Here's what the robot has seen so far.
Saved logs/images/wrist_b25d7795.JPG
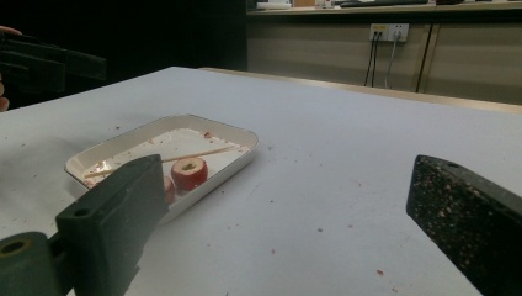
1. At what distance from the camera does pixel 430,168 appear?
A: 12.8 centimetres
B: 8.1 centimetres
B
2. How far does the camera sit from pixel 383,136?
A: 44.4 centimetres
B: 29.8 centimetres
B
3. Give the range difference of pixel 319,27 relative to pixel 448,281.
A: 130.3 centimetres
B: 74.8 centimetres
A
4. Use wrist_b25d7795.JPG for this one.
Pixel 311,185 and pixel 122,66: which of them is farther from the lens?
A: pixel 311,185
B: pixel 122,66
B
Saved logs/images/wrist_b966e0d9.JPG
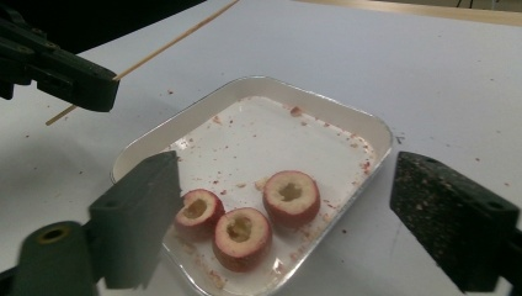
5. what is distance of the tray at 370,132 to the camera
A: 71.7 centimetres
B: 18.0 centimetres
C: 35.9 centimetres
B
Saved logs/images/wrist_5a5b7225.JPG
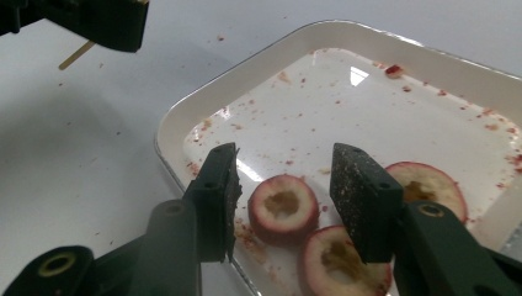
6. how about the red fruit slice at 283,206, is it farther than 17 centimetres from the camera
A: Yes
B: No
B
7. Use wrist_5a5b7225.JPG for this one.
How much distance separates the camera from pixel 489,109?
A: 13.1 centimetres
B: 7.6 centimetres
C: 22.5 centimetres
A
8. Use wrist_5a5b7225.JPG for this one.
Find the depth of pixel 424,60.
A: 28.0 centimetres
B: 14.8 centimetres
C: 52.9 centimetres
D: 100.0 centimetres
B
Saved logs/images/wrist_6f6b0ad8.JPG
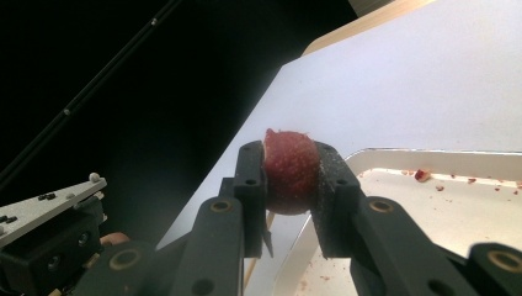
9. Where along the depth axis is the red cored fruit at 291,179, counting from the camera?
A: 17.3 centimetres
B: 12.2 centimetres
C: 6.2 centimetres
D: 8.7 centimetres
D
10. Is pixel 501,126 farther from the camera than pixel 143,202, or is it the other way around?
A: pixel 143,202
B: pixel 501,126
A
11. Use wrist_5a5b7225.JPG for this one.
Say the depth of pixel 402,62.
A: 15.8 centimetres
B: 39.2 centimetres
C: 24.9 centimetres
A
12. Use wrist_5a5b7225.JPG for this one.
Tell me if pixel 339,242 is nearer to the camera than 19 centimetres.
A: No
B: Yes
B
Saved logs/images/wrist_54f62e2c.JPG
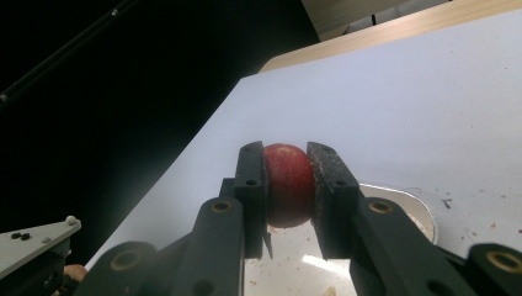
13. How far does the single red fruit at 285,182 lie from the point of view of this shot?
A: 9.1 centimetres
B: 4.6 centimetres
A
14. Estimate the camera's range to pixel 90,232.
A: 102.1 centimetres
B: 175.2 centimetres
A
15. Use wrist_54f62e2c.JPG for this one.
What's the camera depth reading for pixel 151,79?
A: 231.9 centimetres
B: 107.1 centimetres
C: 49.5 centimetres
B
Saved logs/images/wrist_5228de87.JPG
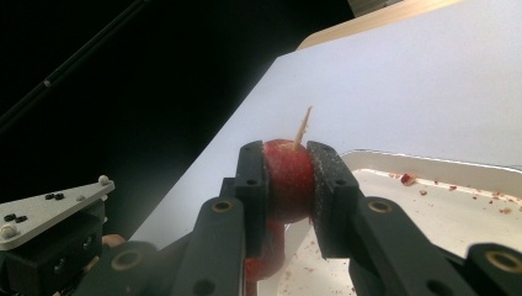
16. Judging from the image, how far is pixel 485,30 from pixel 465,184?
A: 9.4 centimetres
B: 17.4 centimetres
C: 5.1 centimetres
B
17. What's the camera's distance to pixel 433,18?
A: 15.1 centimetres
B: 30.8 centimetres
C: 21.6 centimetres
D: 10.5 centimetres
B
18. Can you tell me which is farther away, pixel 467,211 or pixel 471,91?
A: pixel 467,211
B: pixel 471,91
B
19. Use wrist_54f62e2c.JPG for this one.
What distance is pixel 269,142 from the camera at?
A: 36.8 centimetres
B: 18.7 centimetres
A
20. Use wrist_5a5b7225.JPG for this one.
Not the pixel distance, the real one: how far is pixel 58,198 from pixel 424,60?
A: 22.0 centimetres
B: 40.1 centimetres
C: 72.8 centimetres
A
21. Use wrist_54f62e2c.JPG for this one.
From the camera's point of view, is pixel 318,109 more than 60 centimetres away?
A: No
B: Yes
A
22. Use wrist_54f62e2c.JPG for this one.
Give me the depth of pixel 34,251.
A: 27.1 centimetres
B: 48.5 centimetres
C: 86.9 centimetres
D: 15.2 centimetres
D
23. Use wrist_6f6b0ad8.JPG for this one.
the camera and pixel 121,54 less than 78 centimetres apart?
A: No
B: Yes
A
